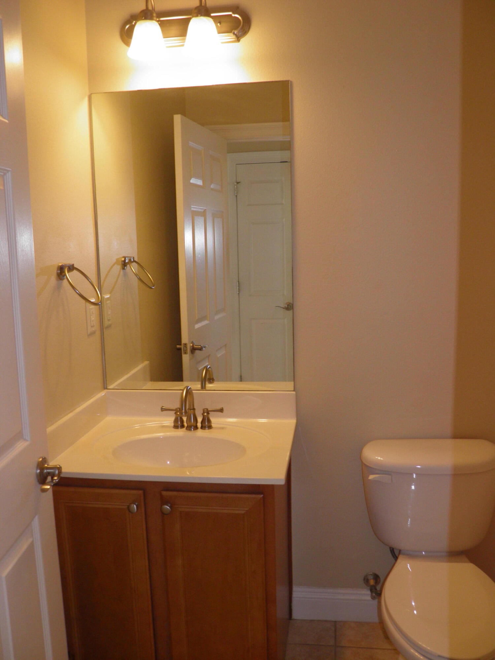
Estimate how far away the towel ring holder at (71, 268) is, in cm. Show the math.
Edge pixels: (57, 266), (100, 303)
True size ≈ 17.8 cm
Apparent size = √((100 - 57)² + (303 - 266)²) = 57 px
Focal length ≈ 570 px
Distance from the camera = focal length · true size / apparent size = 570 · 17.8 / 57 = 178.0 cm
